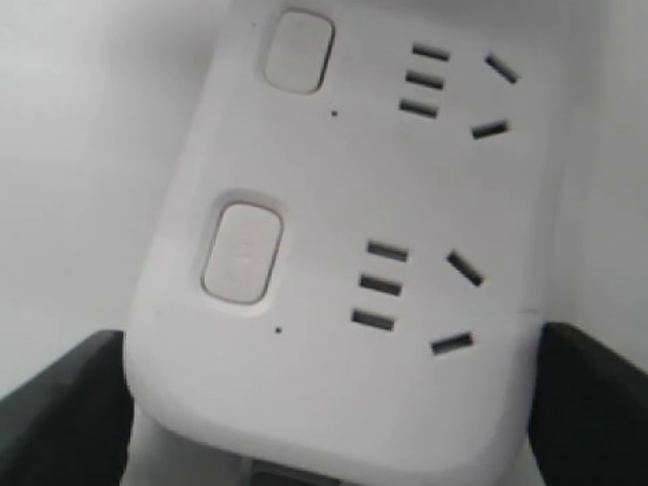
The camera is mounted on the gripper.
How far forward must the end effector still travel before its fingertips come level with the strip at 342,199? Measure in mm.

8

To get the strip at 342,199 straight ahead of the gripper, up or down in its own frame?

up

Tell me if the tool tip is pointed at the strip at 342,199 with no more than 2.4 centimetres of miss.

No.

